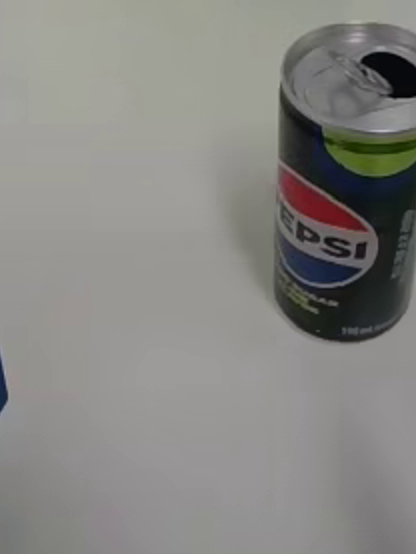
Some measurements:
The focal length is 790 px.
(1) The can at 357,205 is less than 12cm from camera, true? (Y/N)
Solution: N
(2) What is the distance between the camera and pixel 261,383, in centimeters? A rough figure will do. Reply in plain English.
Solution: Pixel 261,383 is at a depth of 27cm.
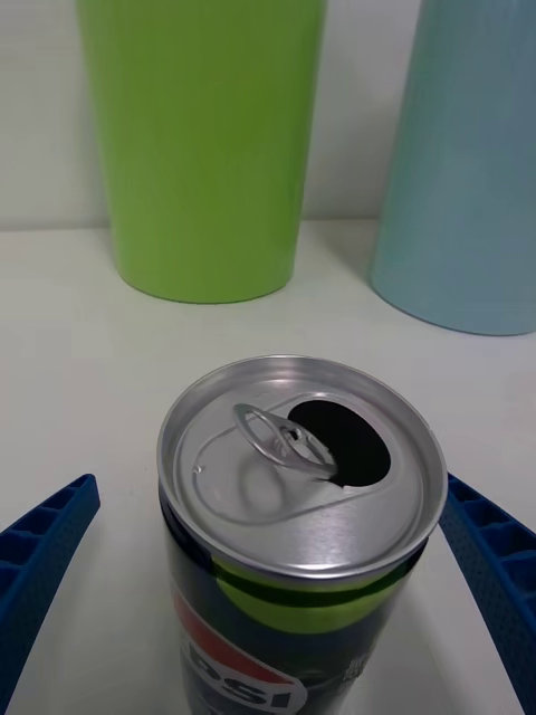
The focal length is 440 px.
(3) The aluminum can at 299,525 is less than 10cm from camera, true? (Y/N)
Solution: Y
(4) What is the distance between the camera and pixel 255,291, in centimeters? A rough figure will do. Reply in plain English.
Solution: Pixel 255,291 is at a depth of 33cm.
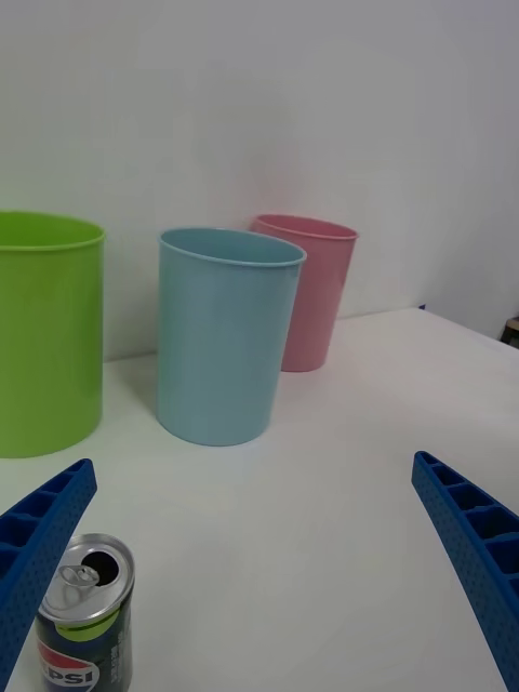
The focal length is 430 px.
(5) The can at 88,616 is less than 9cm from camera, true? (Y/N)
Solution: N
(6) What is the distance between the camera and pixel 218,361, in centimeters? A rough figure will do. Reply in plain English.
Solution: Pixel 218,361 is at a depth of 45cm.
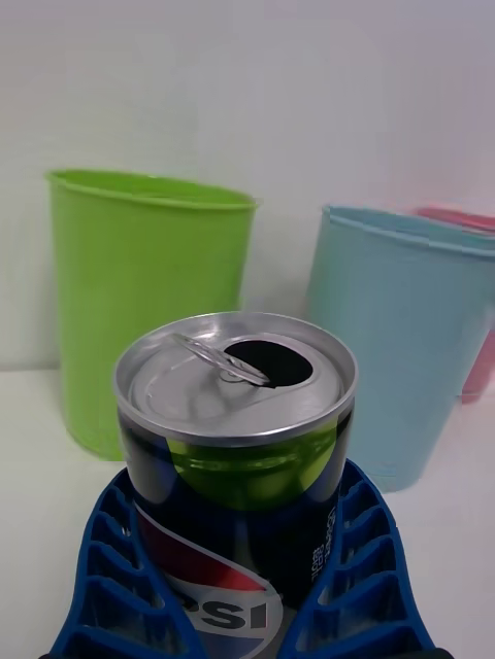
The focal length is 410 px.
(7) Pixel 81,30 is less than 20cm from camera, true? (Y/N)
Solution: N
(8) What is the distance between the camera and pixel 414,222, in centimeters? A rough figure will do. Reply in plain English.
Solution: Pixel 414,222 is at a depth of 41cm.
